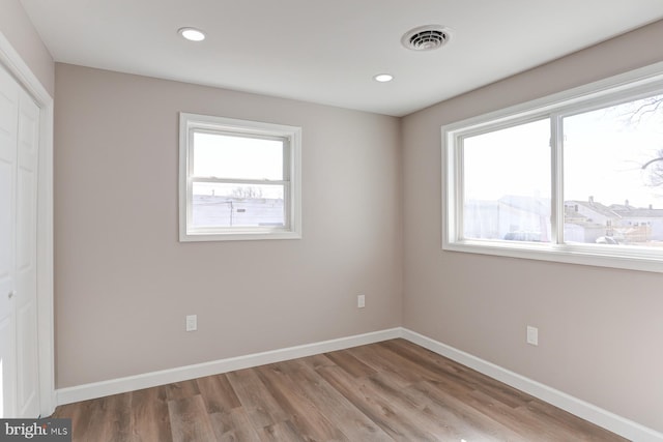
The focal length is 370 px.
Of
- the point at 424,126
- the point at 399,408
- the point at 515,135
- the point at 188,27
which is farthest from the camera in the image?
the point at 424,126

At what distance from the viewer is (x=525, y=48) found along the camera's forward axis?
2389 millimetres

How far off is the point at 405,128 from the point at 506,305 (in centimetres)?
206

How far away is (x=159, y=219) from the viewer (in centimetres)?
290

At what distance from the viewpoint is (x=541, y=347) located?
2.68m

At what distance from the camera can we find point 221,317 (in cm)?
314

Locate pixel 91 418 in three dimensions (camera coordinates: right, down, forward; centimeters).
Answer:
(-156, 129, 240)

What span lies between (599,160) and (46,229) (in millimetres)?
3645

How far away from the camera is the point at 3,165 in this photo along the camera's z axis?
180 cm

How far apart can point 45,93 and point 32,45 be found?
31 cm

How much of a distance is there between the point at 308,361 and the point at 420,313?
126cm

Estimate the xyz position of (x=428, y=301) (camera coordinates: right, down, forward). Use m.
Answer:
(0.97, 0.81, 3.72)

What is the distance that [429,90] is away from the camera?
319cm

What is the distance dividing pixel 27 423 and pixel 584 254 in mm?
3385

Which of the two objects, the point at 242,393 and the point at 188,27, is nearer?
the point at 188,27

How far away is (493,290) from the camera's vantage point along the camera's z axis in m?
3.04

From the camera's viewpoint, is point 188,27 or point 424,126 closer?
point 188,27

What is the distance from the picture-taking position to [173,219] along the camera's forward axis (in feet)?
9.70

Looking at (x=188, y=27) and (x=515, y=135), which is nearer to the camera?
(x=188, y=27)

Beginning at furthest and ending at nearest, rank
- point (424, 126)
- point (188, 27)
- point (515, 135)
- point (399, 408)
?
point (424, 126) → point (515, 135) → point (399, 408) → point (188, 27)

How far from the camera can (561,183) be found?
2.63 meters

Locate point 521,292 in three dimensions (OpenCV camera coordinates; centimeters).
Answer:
(145, 55, 282)

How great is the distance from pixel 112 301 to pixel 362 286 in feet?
7.32
